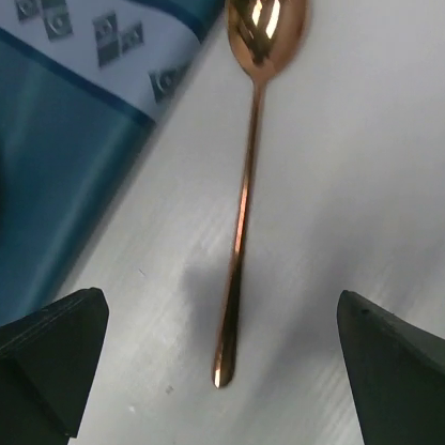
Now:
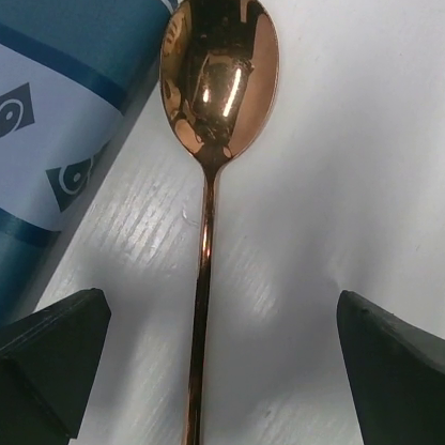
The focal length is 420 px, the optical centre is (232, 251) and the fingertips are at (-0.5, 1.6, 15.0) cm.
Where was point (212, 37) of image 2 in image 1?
out of view
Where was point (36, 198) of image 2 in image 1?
[141, 92]
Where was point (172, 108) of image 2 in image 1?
[232, 23]
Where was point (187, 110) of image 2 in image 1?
[242, 28]
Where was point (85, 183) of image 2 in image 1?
[172, 90]
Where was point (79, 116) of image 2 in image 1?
[172, 39]
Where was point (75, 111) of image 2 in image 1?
[170, 36]
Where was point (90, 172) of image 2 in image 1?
[175, 84]
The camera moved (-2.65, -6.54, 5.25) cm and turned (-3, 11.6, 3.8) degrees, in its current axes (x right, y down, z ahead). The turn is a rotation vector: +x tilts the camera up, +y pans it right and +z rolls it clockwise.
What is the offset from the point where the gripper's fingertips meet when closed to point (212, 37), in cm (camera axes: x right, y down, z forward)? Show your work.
Match in image 1: out of view, so can't triangulate
Depth by eye ≈ 13.0 cm
Right of the camera = (x − centre x) × depth ÷ focal length = (212 − 232) × 13.0 ÷ 420 = -0.6 cm
Down from the camera = (y − centre y) × depth ÷ focal length = (37 − 251) × 13.0 ÷ 420 = -6.6 cm
From the fingertips = (right, down, depth) − fingertips = (-0.6, -6.6, 13.0) − (-0.5, 1.6, 15.0) = (-0.1, -8.2, -2.0) cm
Between the fingers? no
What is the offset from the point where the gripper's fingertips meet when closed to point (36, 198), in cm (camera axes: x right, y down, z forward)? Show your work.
Match in image 1: (141, 92)
Lens distortion: small
With the camera's turn undone = (141, 92) rotated by (3, -11.6, -3.8) degrees = (31, 64)
Parallax in y = 64 − 198 = -134 px
Pixels from centre = 64 − 251 = -187 px
Depth = (focal length × move down − pixels from centre × move ahead) ÷ parallax = (420 × (-6.54) − (-187) × 5.25) ÷ (-134) = (-2746.8 − (-981.75)) ÷ (-134) = -1765.05 ÷ (-134) = 13.2 cm
Right of the camera = (x − centre x) × depth ÷ focal length = (36 − 232) × 13.2 ÷ 420 = -6.2 cm
Down from the camera = (y − centre y) × depth ÷ focal length = (198 − 251) × 13.2 ÷ 420 = -1.7 cm
From the fingertips = (right, down, depth) − fingertips = (-6.2, -1.7, 13.2) − (-0.5, 1.6, 15.0) = (-5.7, -3.3, -1.8) cm
Between the fingers? no
